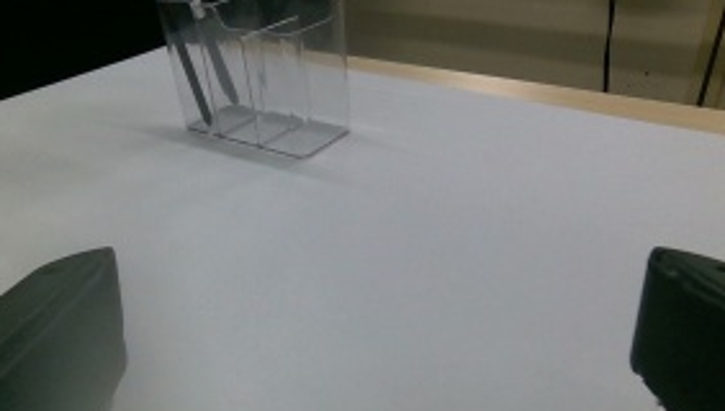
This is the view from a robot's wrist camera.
### The organizer seen at (260, 68) is it farther from camera than the surface at (240, 373)?
Yes.

### Say how much deeper the surface at (577, 1) sits than the surface at (474, 350). [cm] A rough figure will do. Write numbers in words.
One hundred eighteen centimetres.

### Distance of the organizer seen at (260, 68) relative to the surface at (577, 1), in cm? A rough figure will do. Write numbers in words.
One hundred twenty-six centimetres.

### Between the surface at (590, 86) and the surface at (613, 206), which is nearer the lens?
The surface at (613, 206).

